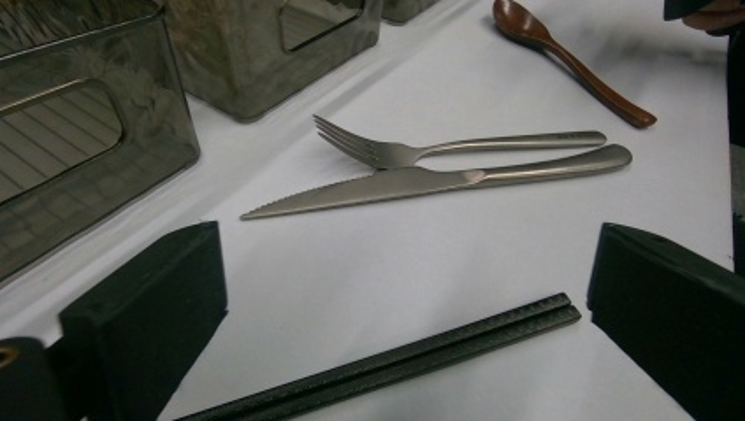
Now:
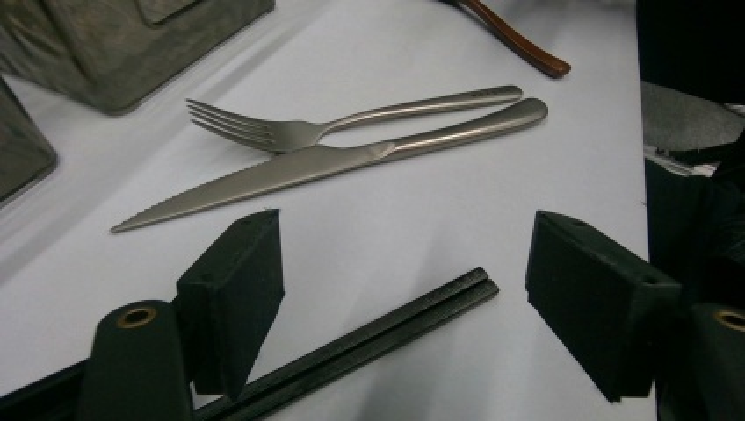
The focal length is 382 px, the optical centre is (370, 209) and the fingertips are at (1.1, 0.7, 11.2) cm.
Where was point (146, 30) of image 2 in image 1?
[282, 55]
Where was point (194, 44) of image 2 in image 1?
[311, 69]
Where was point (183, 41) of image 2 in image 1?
[304, 66]
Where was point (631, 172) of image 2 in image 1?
[717, 225]
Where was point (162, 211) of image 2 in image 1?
[282, 206]
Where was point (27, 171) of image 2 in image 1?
[180, 160]
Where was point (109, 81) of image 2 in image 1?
[245, 94]
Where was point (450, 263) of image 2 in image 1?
[533, 286]
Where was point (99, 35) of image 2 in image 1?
[249, 56]
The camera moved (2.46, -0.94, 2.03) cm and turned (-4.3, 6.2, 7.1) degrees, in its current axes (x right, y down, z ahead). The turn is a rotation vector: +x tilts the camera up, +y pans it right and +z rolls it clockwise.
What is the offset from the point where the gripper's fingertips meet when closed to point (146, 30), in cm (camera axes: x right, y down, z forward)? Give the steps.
Match in image 1: (282, 55)
Lens distortion: small
Corrected for the turn = (282, 55) rotated by (4.3, -6.2, -7.1) degrees = (212, 30)
Disparity in x = 212 - 146 = 66 px
Pixels from centre = 212 - 370 = -158 px
Depth = (focal length * move right - pixels from centre * move ahead) / disparity = (382 * 2.46 - (-158) * 2.03) / 66 = (939.72 - (-320.74)) / 66 = 1260.46 / 66 = 19.1 cm
Right of the camera ≈ -11.3 cm
Down from the camera ≈ -9.1 cm
From the fingertips = (right, down, depth) - fingertips = (-11.3, -9.1, 19.1) - (1.1, 0.7, 11.2) = (-12.4, -9.8, 7.9) cm
Between the fingers? no
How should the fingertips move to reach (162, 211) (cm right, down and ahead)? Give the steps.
Match in image 1: (282, 206)
Lens distortion: small
Corrected for the turn = (282, 206) rotated by (4.3, -6.2, -7.1) degrees = (236, 191)
Disparity in x = 236 - 162 = 74 px
Pixels from centre = 236 - 370 = -134 px
Depth = (focal length * move right - pixels from centre * move ahead) / disparity = (382 * 2.46 - (-134) * 2.03) / 74 = (939.72 - (-272.02)) / 74 = 1211.74 / 74 = 16.4 cm
Right of the camera = (x - centre x) * depth / focal length = (162 - 370) * 16.4 / 382 = -8.9 cm
Down from the camera = (y - centre y) * depth / focal length = (211 - 209) * 16.4 / 382 = 0.1 cm
From the fingertips = (right, down, depth) - fingertips = (-8.9, 0.1, 16.4) - (1.1, 0.7, 11.2) = (-10.0, -0.6, 5.2) cm
Between the fingers? no
